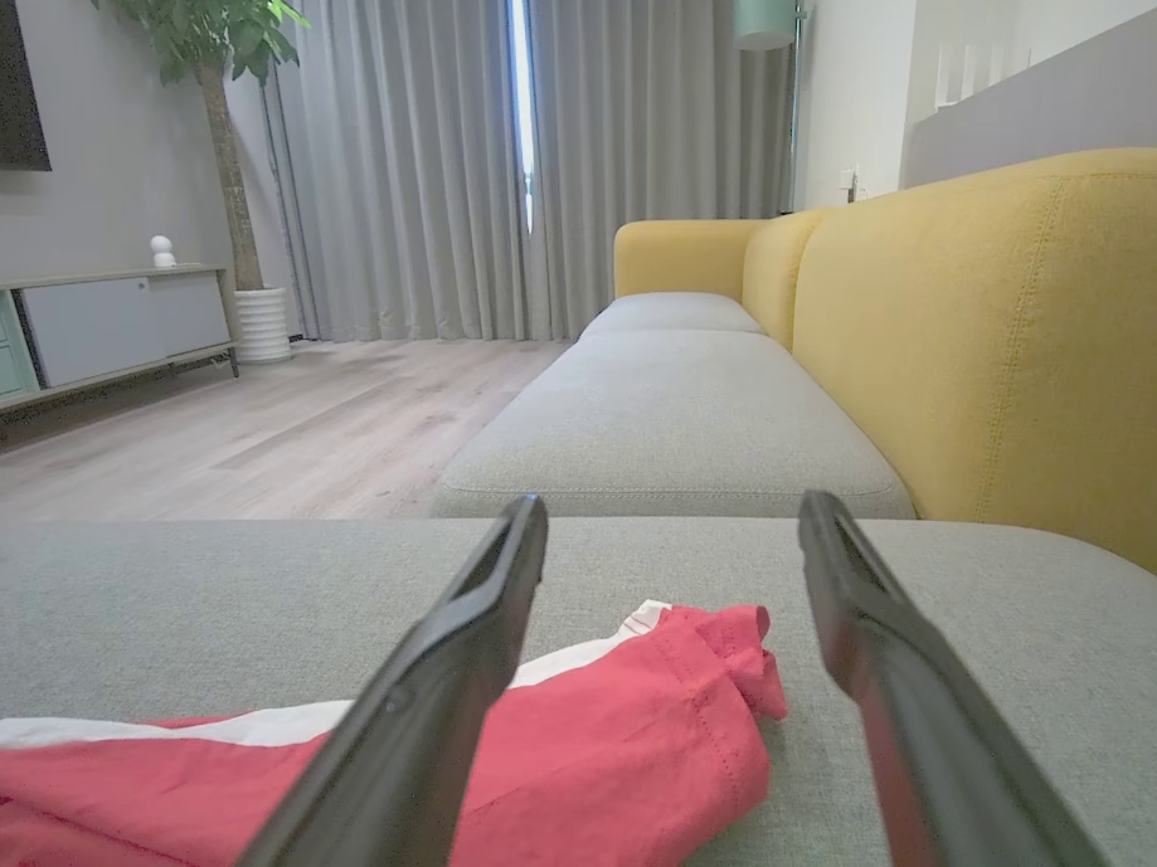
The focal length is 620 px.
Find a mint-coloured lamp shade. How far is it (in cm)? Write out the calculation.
Position in the image: (766, 18)
Opposite edges: (733, 16), (798, 16)
Apparent size = 798 - 733 = 65 px
True size ≈ 29.6 cm
Distance from the camera = focal length · true size / apparent size = 620 · 29.6 / 65 = 282.3 cm
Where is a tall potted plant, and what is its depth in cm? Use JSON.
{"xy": [209, 37], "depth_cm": 264.6}
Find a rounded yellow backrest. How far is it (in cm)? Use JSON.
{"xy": [1055, 339], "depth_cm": 56.5}
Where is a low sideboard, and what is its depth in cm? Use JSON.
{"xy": [47, 339], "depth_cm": 190.0}
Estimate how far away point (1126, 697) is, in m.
0.304
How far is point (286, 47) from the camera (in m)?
2.694
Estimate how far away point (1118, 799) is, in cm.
24.8
